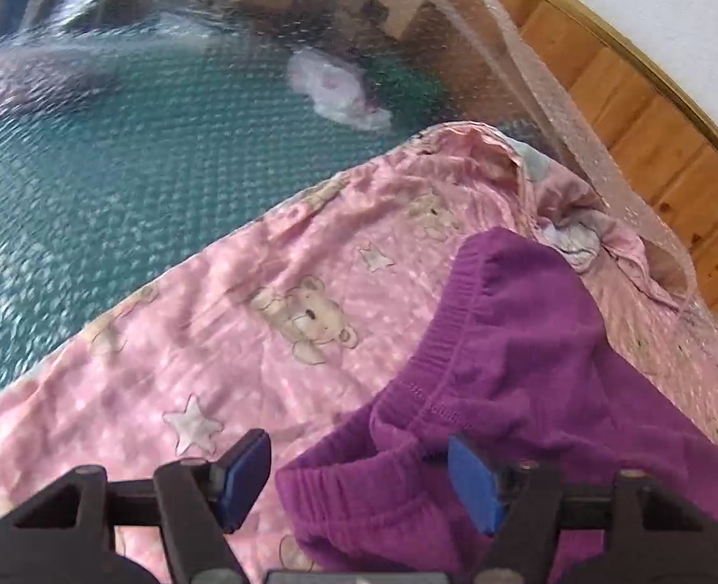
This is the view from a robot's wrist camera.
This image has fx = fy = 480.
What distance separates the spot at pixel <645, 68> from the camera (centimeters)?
44.0

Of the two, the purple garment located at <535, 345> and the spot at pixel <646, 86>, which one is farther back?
spot at pixel <646, 86>

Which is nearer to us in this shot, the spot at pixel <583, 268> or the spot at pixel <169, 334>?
spot at pixel <169, 334>

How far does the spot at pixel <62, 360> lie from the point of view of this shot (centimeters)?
18.3

